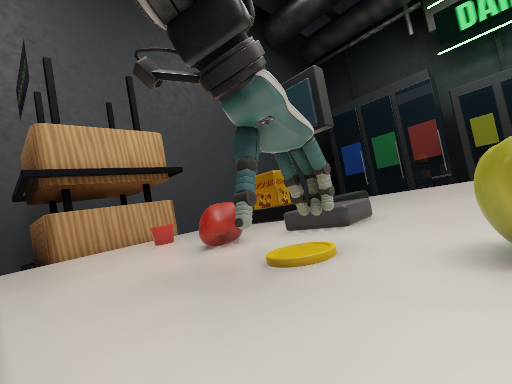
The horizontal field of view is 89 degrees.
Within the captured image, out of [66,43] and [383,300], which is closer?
[383,300]

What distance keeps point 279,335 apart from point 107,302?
194 millimetres

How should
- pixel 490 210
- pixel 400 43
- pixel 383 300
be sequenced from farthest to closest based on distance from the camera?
pixel 400 43, pixel 490 210, pixel 383 300

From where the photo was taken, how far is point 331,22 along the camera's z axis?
184.42 inches

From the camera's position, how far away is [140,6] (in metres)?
0.20

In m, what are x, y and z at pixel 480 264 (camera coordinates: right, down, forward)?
(0.146, 0.047, 0.169)

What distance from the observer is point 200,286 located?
24.0 centimetres

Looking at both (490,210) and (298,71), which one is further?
(298,71)

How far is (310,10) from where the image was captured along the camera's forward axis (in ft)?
11.39

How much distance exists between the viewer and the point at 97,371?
4.86 inches

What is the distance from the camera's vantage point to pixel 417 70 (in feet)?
12.63

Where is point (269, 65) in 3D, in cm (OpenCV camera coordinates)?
(20.7, -193.6, 397.2)

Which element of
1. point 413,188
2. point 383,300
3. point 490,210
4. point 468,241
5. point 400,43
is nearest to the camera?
point 383,300

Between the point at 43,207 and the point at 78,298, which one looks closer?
the point at 78,298

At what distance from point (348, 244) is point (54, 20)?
9.095ft

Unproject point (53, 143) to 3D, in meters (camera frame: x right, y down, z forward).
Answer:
(-0.828, -0.198, 1.061)

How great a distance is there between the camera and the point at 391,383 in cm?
8.3

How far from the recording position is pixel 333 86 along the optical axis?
4.76m

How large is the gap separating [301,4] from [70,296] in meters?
4.19

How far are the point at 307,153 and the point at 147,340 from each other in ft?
0.76

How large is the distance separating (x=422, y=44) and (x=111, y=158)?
14.745 ft

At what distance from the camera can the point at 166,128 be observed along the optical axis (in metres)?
2.55

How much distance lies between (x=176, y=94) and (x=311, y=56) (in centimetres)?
302.0
